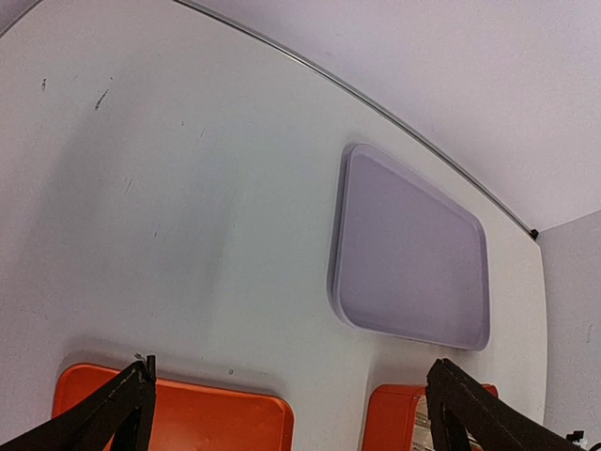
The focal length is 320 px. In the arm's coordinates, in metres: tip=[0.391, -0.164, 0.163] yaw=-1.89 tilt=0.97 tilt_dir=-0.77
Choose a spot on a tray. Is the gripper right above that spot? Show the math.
Tray: at (413, 255)
Going straight down, the gripper lands at: (180, 358)
Offset right in the picture ≈ 0.268 m
Offset up in the picture ≈ 0.118 m
Picture right, in the arm's axes = (cos(yaw), sin(yaw)) = (cos(-1.89), sin(-1.89)) = (-0.314, -0.949)
Picture up, in the arm's axes = (-sin(yaw), cos(yaw)) = (0.949, -0.314)
Move = offset right · picture right + offset up · picture up = 0.268 · (-0.314, -0.949) + 0.118 · (0.949, -0.314) = (0.028, -0.291) m
New position = tip + move = (0.391, -0.164) + (0.028, -0.291) = (0.419, -0.455) m
Length of the move = √(0.028² + (-0.291)²) = 0.292 m
Lined up (within 0.02 m)? 0.292 ≥ 0.02, so no
